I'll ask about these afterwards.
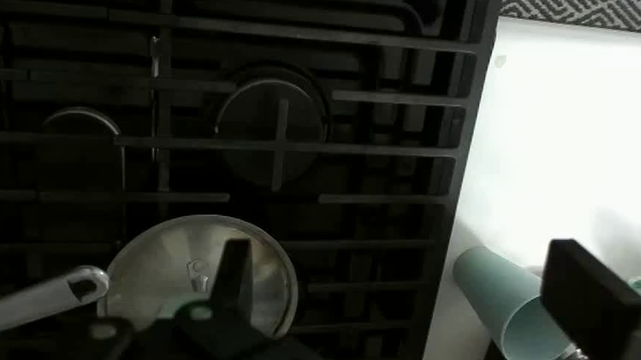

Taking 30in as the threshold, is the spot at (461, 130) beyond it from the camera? nope
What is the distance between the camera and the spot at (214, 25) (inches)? around 17.7in
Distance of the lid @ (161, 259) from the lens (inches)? around 19.8in
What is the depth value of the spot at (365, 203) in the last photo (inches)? around 21.4in
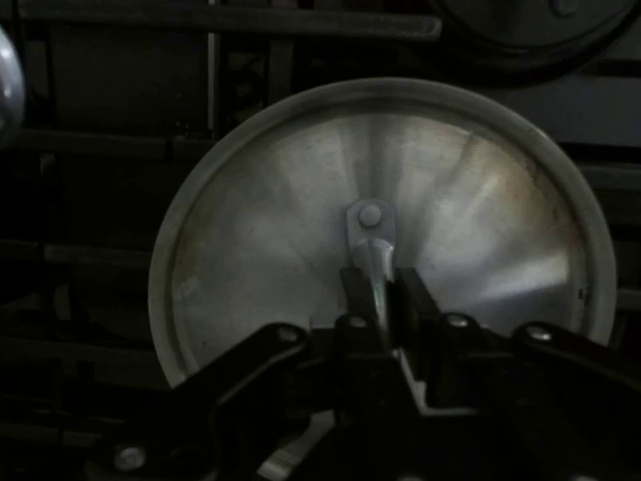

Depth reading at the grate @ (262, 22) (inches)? around 7.3in
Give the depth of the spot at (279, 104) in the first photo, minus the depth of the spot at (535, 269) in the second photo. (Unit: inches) 11.3in
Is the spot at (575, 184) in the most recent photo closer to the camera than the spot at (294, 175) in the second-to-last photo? yep
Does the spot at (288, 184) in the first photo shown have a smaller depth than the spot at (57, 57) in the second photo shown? nope
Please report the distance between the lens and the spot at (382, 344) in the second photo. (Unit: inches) around 4.6in
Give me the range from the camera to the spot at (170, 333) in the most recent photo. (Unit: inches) around 8.1in
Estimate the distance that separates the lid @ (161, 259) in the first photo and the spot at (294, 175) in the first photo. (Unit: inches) around 6.0in
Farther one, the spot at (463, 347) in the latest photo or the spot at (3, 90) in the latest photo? the spot at (463, 347) in the latest photo
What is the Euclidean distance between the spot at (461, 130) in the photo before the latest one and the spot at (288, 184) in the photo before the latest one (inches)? around 7.1in
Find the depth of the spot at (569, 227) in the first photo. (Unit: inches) around 26.3in
